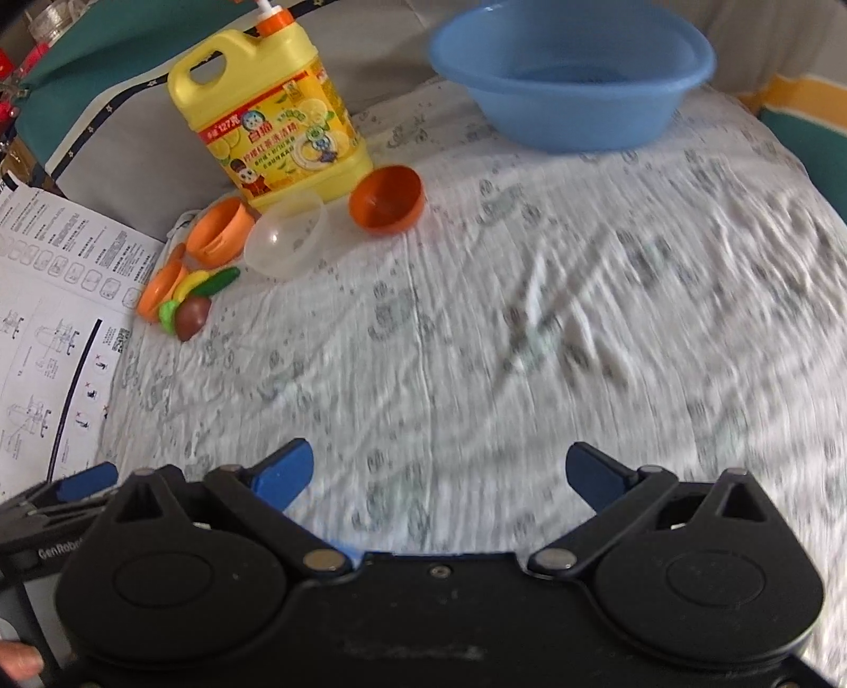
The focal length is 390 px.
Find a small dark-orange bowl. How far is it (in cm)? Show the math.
Location: (389, 199)
Edge pixels: (361, 229), (417, 173)
Size in pixels = √((417 − 361)² + (229 − 173)²) = 79 px
True size ≈ 6.7 cm
Distance = focal length × true size / size in pixels = 390 × 6.7 / 79 = 33.1 cm
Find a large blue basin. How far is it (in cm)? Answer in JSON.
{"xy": [577, 69], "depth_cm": 36.9}
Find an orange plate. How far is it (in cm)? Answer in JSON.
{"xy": [159, 289], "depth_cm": 43.9}
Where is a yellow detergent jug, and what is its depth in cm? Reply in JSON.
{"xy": [276, 122], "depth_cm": 30.6}
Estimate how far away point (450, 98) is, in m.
0.389
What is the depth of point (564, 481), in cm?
19.5
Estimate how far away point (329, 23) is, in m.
0.355
